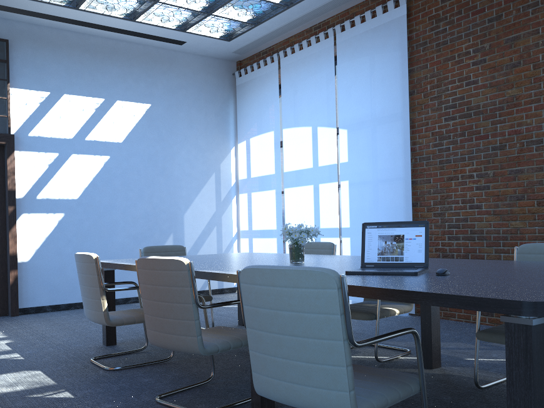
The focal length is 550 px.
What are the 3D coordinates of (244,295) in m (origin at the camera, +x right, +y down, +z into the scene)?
(-0.11, 0.38, 2.29)

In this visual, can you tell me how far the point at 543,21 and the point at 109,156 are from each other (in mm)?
5950

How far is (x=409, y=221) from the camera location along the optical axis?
10.3 ft

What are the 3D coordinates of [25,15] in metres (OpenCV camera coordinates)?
(-3.59, -2.75, 8.27)

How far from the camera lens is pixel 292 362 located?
2.13 m

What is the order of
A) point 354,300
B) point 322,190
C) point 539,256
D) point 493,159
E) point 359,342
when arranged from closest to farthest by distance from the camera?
point 359,342
point 539,256
point 493,159
point 354,300
point 322,190

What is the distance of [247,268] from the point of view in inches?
88.3

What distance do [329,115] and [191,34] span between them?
248 cm

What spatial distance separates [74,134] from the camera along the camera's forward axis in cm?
807

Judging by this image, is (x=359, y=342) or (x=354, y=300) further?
(x=354, y=300)

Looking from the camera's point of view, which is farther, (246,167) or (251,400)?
(246,167)

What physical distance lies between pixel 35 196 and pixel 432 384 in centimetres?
609

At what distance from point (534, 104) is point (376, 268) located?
10.8 feet

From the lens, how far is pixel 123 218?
842 centimetres

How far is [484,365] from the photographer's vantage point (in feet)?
13.4

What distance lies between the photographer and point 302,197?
26.7 ft

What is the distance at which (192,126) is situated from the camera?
9.20 metres

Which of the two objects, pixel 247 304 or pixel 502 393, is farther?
pixel 502 393

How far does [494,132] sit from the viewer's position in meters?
5.70

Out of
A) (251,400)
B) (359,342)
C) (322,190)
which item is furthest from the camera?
(322,190)

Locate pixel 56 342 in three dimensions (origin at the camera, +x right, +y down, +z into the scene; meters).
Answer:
(-2.14, 1.38, 5.49)

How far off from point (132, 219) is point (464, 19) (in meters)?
5.37

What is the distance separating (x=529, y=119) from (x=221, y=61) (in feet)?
18.4
